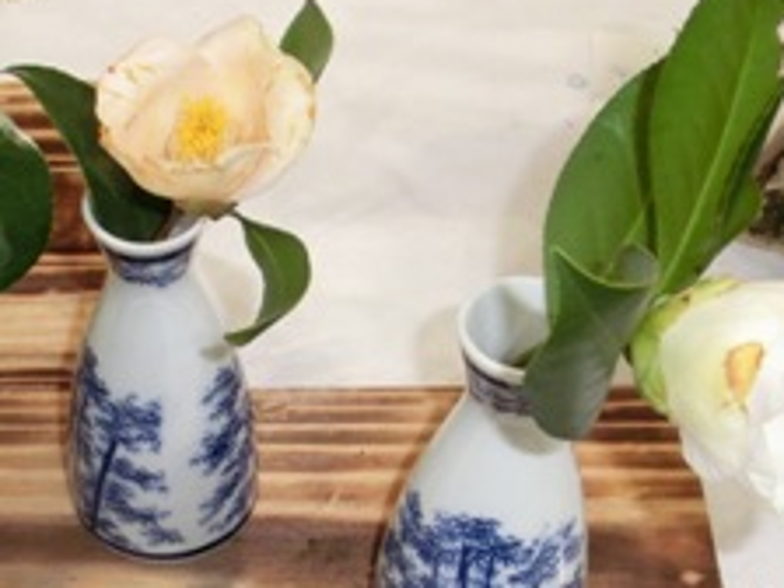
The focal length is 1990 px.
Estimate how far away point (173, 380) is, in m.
0.551
